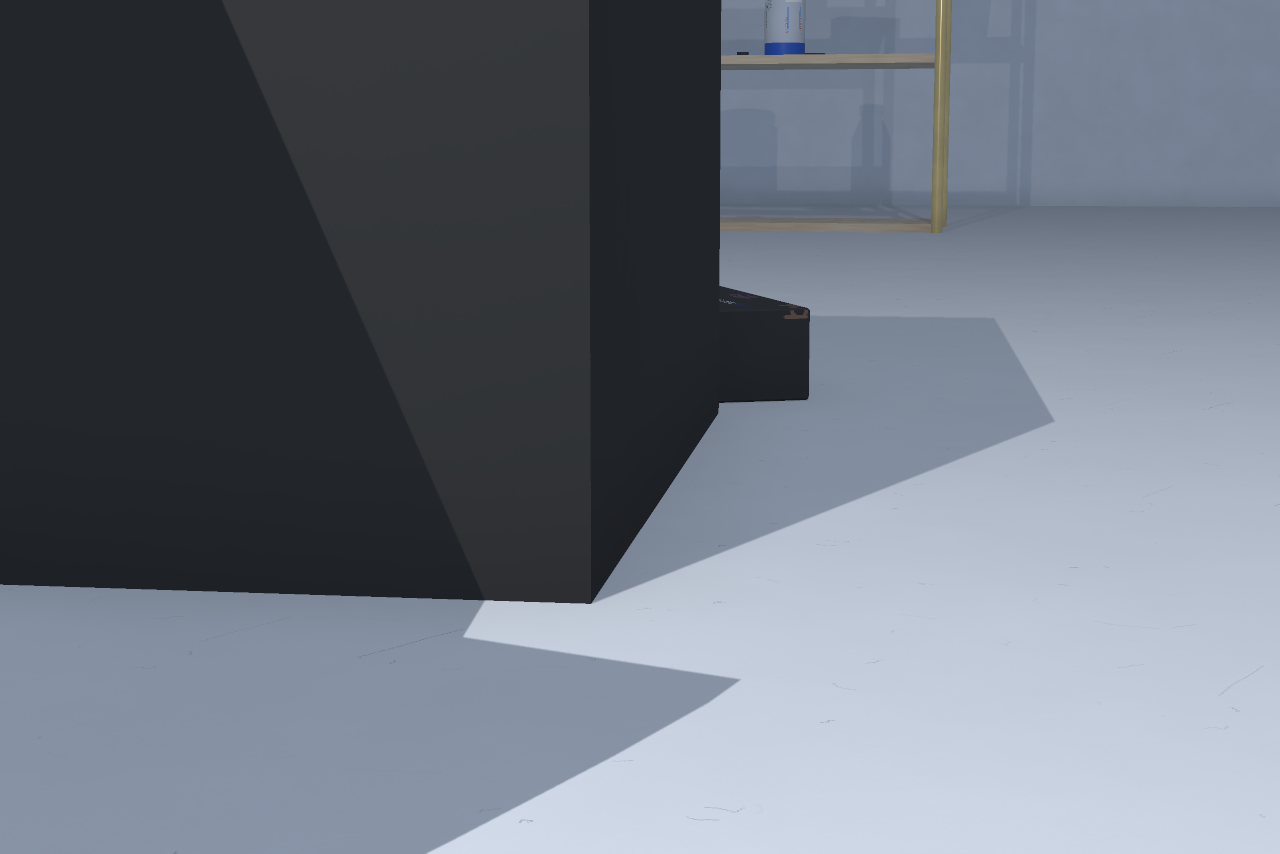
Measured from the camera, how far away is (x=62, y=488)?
0.42 meters

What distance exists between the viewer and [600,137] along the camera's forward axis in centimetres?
40.7

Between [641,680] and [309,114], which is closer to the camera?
[641,680]

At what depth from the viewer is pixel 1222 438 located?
0.64 metres

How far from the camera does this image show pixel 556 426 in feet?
1.32

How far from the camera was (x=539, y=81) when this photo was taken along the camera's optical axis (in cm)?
39.1

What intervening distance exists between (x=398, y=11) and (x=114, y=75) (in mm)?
65

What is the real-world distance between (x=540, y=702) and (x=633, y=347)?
5.87 inches

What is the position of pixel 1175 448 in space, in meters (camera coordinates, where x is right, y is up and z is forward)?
(0.177, -0.007, 0.618)

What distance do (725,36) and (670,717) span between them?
308.7 cm

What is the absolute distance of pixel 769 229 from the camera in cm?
224.4

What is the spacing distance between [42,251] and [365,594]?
0.10 meters

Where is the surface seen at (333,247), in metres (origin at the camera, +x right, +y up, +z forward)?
(-0.066, 0.039, 0.403)

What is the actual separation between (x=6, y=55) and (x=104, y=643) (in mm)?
132

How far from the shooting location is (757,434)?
2.125ft

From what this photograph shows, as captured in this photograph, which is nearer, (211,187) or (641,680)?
(641,680)

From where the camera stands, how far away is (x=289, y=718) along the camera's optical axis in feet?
1.06

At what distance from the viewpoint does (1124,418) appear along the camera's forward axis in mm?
686

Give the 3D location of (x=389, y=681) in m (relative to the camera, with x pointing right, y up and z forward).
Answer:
(-0.047, -0.047, 0.347)

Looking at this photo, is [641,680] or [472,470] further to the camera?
[472,470]

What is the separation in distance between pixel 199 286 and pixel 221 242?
1.1 cm
